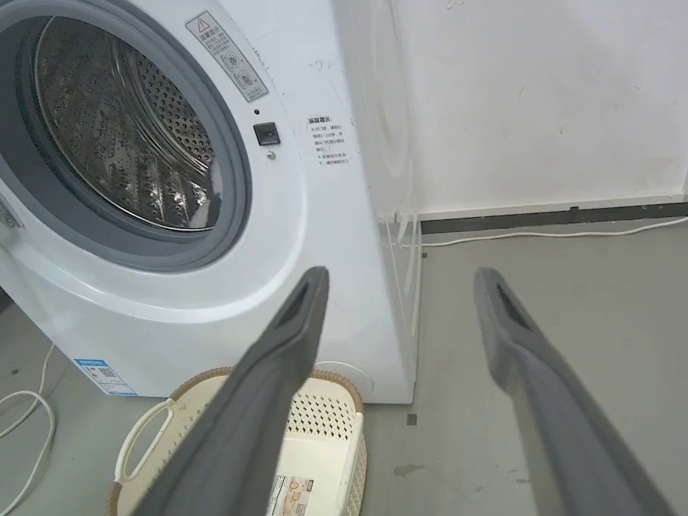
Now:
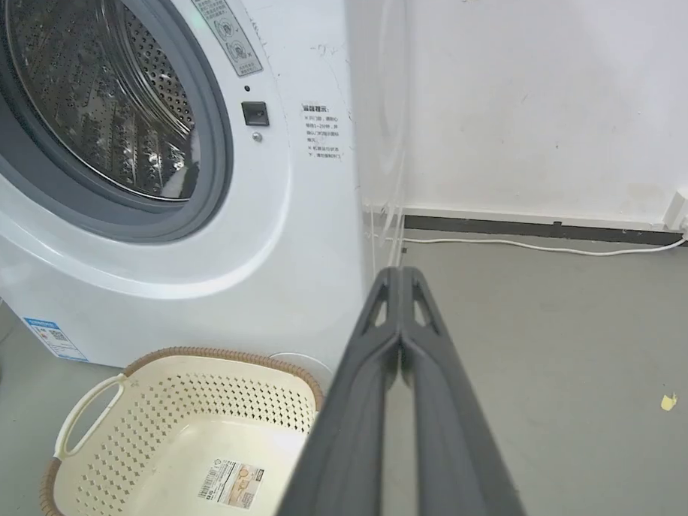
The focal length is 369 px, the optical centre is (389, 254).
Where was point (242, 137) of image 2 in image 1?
[257, 157]
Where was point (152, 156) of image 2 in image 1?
[177, 195]
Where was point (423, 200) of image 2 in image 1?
[437, 204]
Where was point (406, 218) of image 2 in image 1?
[422, 224]
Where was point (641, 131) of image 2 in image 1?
[643, 104]
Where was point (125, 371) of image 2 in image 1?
[172, 396]
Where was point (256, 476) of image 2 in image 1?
[306, 487]
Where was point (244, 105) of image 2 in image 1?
[256, 128]
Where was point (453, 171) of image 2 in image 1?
[461, 171]
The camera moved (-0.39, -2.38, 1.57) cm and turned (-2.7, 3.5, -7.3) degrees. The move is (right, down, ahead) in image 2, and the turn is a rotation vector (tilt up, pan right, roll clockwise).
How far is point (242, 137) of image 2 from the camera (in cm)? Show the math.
Match in image 1: (257, 157)
Lens distortion: small
Corrected for the turn = (257, 157) rotated by (2.7, -3.5, 7.3) degrees = (244, 118)
Shift in y = 118 − 137 = -19 px
Pixels from centre = 118 − 254 = -136 px
Depth = (focal length × move down − pixels from centre × move ahead) ÷ shift = (369 × (-2.38) − (-136) × 1.57) ÷ (-19) = (-878.22 − (-213.52)) ÷ (-19) = -664.7 ÷ (-19) = 35.0 cm
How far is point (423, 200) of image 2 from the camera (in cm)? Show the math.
Match in image 1: (437, 204)
Lens distortion: small
Corrected for the turn = (437, 204) rotated by (2.7, -3.5, 7.3) degrees = (422, 192)
Shift in y = 192 − 200 = -8 px, too small to triangulate
Estimated depth ≈ 93.9 cm
